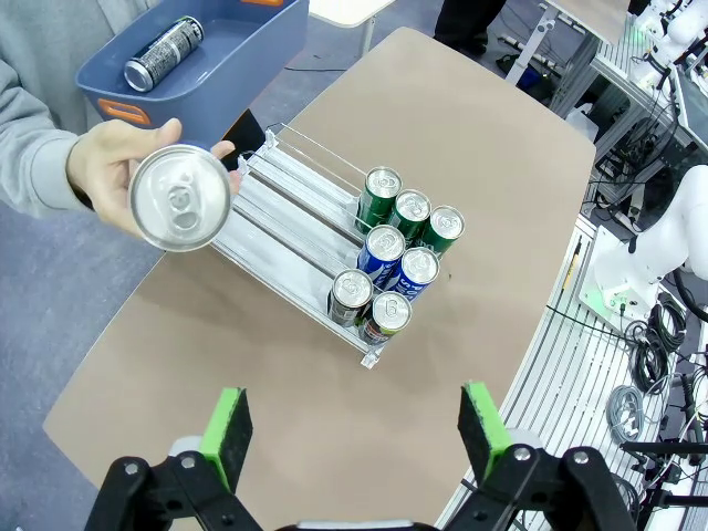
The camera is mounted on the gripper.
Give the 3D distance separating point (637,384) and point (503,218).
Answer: 57.3 cm
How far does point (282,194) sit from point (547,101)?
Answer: 214.9 cm
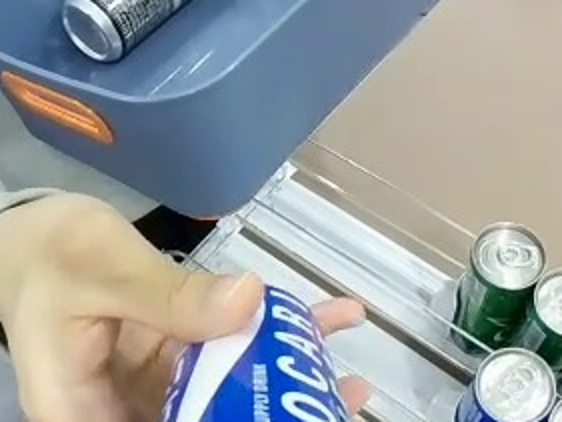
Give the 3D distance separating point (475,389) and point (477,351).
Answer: 14.0 cm
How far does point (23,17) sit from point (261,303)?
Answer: 32.9 cm
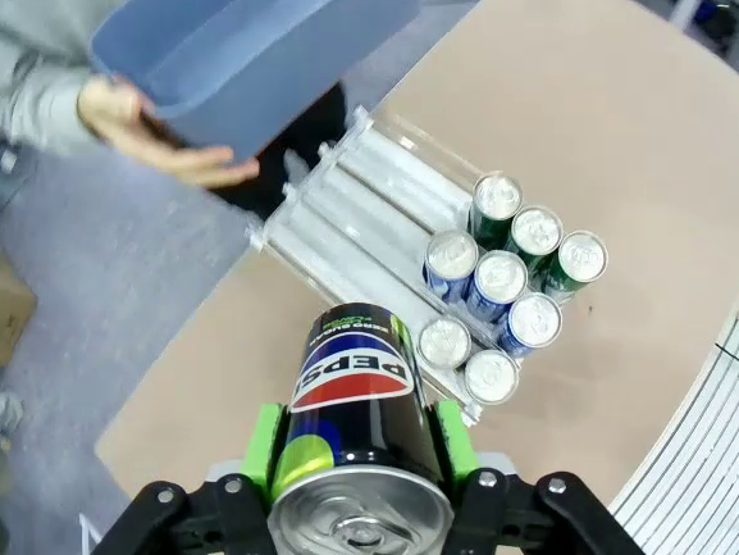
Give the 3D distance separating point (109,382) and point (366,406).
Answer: 176.5 cm
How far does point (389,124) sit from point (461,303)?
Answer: 27.9 cm
